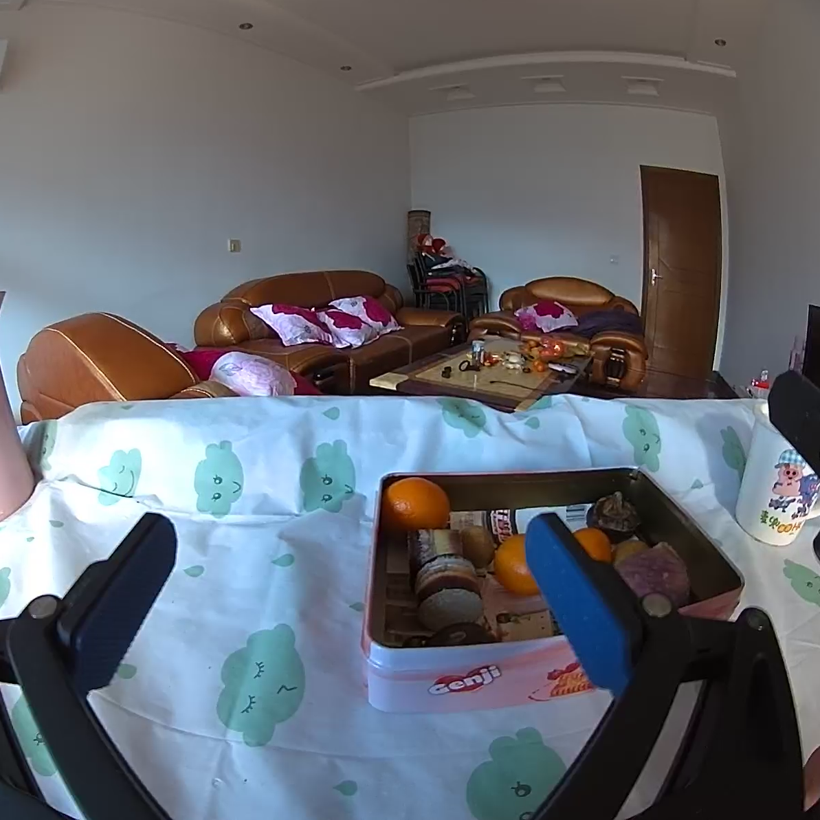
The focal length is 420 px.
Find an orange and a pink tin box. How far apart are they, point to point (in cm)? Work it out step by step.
Orange: at (416, 504), depth ≈ 24.8 cm
Pink tin box: at (538, 669), depth ≈ 13.6 cm
Offset across the image ≈ 6.2 cm
Depth offset = 24.8 - 13.6 = 11.2 cm
Straight-line distance = √(offset across the image² + depth offset²) = √(6.2² + 11.2²) = 12.8 cm
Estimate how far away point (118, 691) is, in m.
0.15
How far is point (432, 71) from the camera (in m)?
2.97
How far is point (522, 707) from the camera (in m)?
0.14
